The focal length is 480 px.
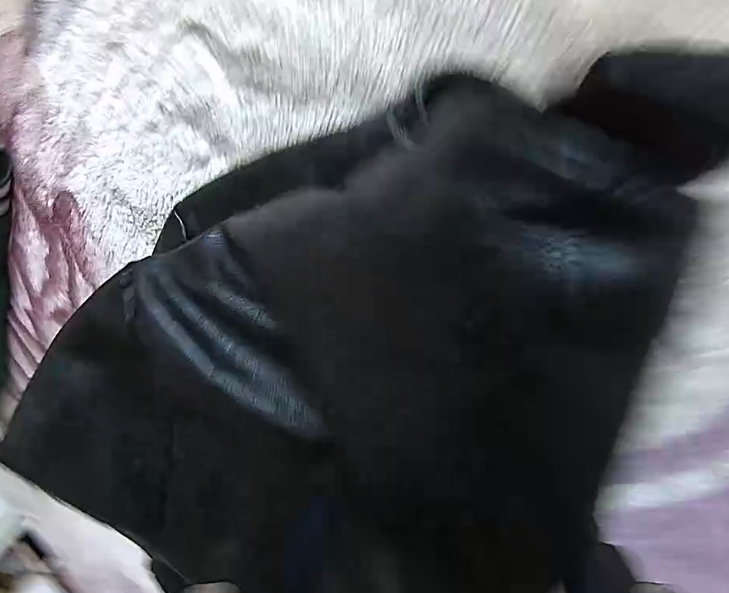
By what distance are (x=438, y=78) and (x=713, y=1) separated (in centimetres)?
11.1

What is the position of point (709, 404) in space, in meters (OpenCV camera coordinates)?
(0.146, 0.042, 0.164)

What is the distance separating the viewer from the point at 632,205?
0.148 metres

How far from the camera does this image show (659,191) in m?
0.145

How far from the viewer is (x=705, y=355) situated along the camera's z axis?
15.9cm

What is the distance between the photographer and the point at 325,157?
0.675 feet

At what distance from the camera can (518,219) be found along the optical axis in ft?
0.519

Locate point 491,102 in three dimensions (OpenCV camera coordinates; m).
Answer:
(0.044, -0.073, 0.164)

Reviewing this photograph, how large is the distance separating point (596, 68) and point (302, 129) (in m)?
0.129

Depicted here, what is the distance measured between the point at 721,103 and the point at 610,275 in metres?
0.076

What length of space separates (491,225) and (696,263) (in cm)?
8.0

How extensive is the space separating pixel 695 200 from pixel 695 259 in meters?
0.023

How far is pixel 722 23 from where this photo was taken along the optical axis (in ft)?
0.376

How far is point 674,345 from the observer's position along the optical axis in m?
0.165

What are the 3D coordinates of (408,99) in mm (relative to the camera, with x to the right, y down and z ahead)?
(16, -81, 186)

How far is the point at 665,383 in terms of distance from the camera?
171 millimetres

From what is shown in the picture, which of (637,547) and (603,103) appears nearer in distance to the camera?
(603,103)

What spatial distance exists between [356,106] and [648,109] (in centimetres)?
11.7

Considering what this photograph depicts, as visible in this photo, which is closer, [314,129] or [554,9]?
[554,9]

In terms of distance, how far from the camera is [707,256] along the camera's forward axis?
147 millimetres
